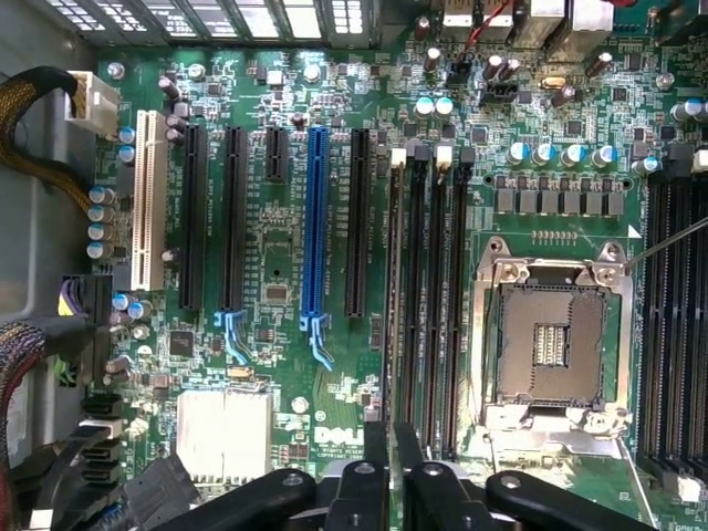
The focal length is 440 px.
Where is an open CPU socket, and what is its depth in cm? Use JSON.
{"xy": [550, 342], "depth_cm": 21.2}
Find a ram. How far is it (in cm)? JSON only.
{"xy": [394, 311], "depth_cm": 21.4}
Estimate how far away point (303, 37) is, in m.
0.210
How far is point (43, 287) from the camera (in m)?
0.199
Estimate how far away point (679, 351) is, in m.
0.208
